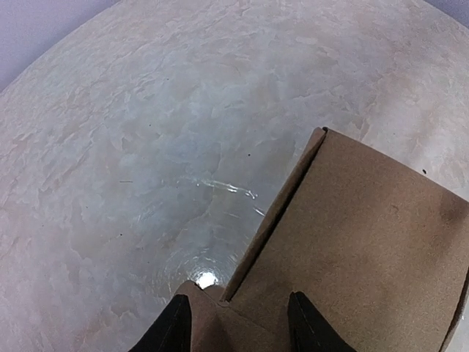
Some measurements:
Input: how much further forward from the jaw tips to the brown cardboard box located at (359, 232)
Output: 0.8 in ahead.
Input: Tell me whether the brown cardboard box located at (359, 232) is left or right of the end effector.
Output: Easy: right.
